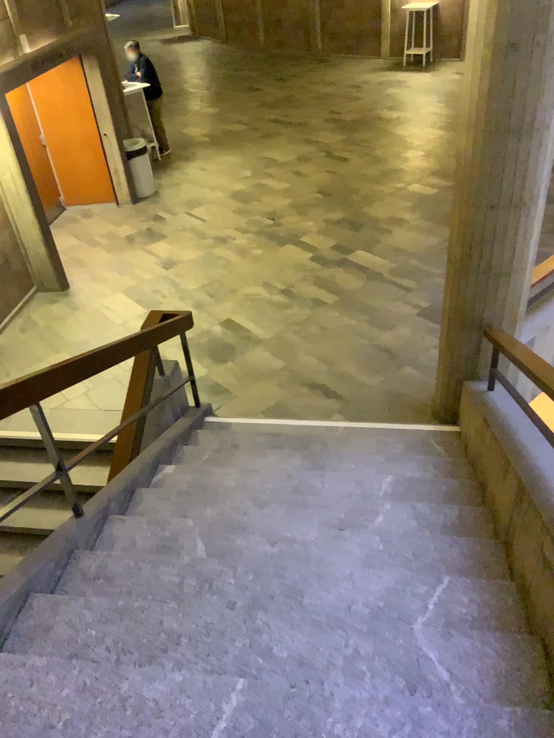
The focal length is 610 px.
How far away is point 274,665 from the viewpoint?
2.06m

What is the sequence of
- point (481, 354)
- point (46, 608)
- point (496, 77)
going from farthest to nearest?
point (481, 354)
point (496, 77)
point (46, 608)

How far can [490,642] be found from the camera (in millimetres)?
2164

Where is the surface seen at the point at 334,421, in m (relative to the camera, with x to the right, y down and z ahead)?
(0.45, 0.46, 4.68)

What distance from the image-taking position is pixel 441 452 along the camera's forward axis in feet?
13.2

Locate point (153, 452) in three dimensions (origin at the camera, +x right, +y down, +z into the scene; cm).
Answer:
(-78, 58, 391)

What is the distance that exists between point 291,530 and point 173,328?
1.50 metres

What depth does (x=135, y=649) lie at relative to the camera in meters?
2.15

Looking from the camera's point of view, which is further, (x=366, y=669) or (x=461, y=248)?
(x=461, y=248)

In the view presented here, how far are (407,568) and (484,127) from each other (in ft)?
7.86

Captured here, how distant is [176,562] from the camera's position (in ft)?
8.90

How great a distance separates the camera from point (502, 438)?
3.11 metres

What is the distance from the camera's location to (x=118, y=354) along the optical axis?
3.17 metres

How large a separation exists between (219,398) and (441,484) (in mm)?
1984

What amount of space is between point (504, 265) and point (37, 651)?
3.13m

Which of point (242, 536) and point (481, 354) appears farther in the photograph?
point (481, 354)

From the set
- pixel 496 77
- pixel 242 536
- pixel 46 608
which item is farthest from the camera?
pixel 496 77

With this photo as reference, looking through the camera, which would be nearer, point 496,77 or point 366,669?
point 366,669

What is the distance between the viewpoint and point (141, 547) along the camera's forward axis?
2838mm

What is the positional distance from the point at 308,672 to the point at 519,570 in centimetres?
103

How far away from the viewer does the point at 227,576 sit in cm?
260

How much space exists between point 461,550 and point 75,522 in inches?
70.7

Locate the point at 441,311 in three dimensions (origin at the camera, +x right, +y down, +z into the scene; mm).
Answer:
(1131, -339, 4180)
